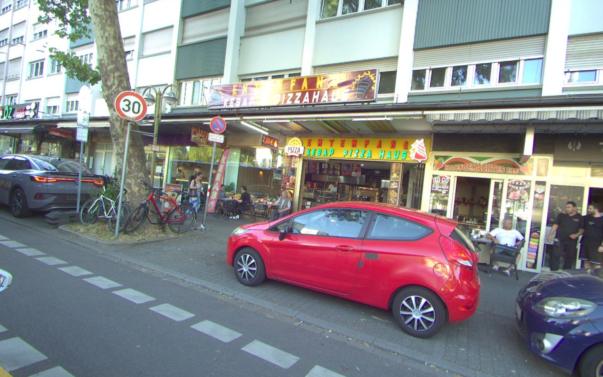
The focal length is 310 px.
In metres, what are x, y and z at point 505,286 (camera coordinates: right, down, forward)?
(4.11, 1.74, 6.27)

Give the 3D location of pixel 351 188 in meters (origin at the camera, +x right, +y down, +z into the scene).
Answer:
(2.54, -0.44, 16.08)

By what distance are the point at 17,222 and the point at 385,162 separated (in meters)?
9.89

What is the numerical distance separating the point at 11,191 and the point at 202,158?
13779mm

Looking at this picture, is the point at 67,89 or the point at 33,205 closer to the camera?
the point at 33,205

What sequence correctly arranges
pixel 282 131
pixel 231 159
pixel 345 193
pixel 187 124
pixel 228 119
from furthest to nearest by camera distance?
pixel 345 193 → pixel 231 159 → pixel 187 124 → pixel 282 131 → pixel 228 119

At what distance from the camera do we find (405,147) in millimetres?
9277

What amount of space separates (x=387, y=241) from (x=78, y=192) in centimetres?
768

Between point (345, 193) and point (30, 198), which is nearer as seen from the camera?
point (30, 198)

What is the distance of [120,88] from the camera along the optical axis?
6526 mm

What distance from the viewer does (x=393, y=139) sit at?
9.55m

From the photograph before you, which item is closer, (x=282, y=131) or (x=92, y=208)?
(x=92, y=208)

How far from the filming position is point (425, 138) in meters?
9.14

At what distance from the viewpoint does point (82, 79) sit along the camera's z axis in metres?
7.06

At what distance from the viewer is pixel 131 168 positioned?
272 inches

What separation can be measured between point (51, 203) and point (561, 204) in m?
13.0

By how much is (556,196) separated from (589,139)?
1.54 m

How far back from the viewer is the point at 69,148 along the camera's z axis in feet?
66.6

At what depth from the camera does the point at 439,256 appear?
3.63 m

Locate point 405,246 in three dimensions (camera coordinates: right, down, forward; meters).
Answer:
(1.26, 0.58, 3.79)

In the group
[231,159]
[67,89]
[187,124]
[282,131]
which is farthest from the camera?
[67,89]

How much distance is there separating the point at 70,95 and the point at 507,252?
24406 millimetres

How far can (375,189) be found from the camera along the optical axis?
1527 cm
